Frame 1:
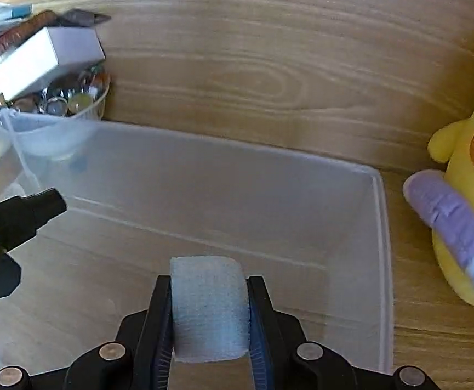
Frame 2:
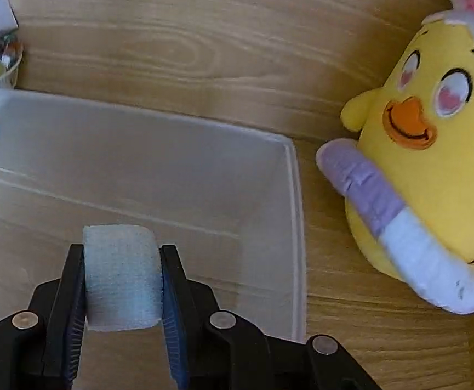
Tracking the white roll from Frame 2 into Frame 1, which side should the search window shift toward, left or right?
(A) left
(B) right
B
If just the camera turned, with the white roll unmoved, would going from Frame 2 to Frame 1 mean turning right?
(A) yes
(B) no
B
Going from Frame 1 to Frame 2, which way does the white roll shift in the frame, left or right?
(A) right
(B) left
B
